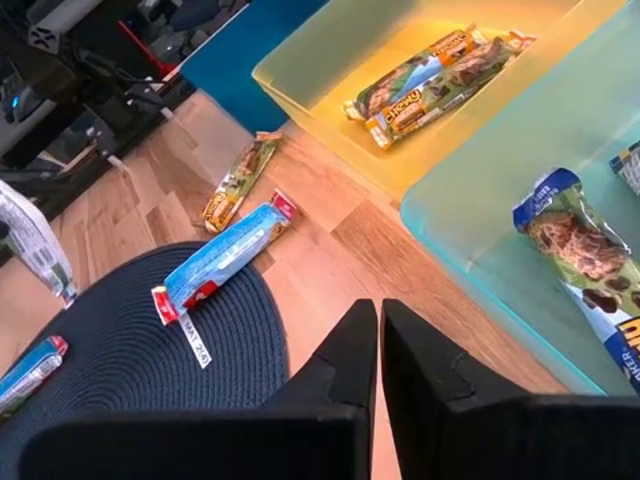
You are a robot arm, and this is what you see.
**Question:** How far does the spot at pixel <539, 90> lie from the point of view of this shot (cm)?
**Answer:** ~21.7 centimetres

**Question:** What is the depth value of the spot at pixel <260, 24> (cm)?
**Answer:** ~56.4 centimetres

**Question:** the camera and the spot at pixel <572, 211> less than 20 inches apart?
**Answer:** yep

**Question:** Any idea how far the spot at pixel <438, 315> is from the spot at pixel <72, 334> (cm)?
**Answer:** ~37.2 centimetres

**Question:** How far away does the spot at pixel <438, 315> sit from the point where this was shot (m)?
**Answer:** ~0.238 metres

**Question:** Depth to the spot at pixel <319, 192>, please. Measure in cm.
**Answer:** ~36.1 centimetres

